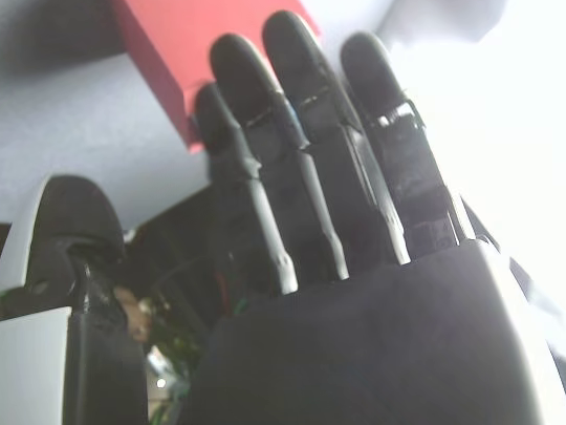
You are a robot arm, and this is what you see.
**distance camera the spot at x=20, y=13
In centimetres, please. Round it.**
22cm, roughly.

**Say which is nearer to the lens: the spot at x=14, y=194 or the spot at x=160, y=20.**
It looks like the spot at x=160, y=20 is nearer.

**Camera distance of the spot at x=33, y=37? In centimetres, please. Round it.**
I'd say 24cm.

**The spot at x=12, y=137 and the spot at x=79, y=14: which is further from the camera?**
The spot at x=12, y=137 lies farther out.

